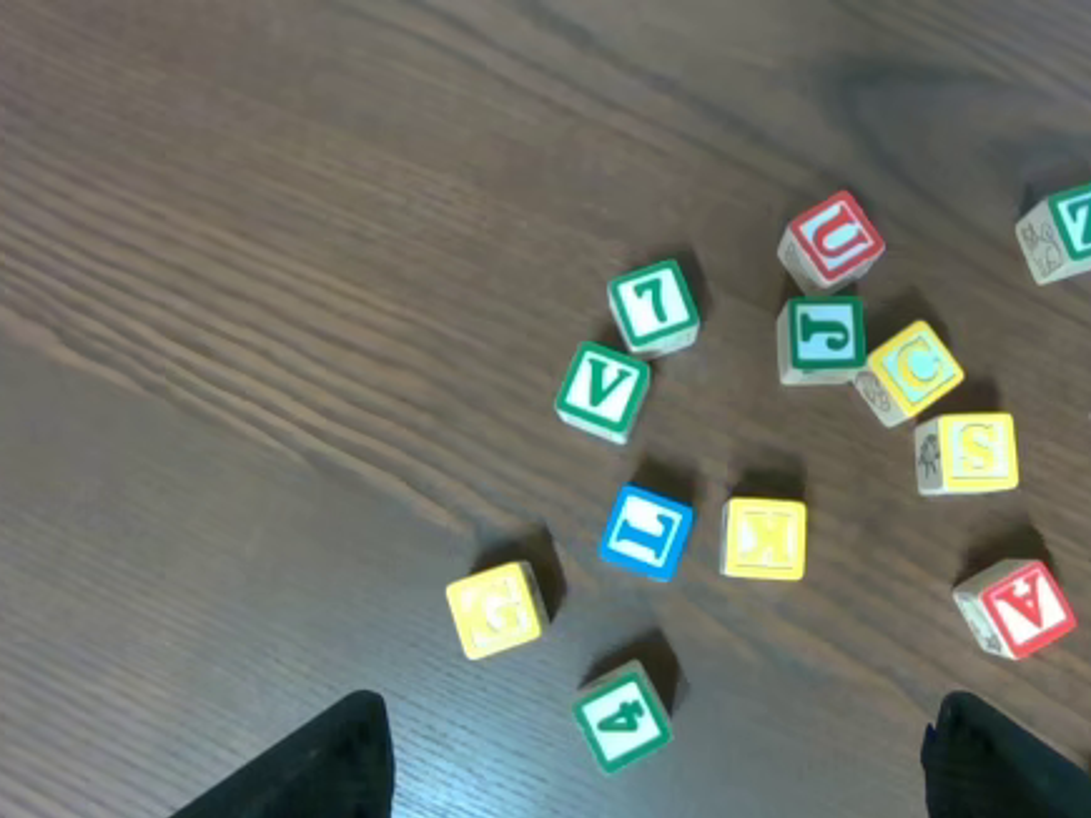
### If we keep only the pixel columns to the right of the pale yellow cube at (966, 462)'s center, is the pale-yellow-topped cube at (500, 613)'s center kept?
No

### Which appears later when sweeping across the photo from right to left, the pale-yellow-topped cube at (500, 613) or the pale yellow cube at (966, 462)?
The pale-yellow-topped cube

### If a gradient fades the image to black at its top edge, which of the pale yellow cube at (966, 462) or the pale-yellow-topped cube at (500, 613) would be dimmed more?
The pale yellow cube

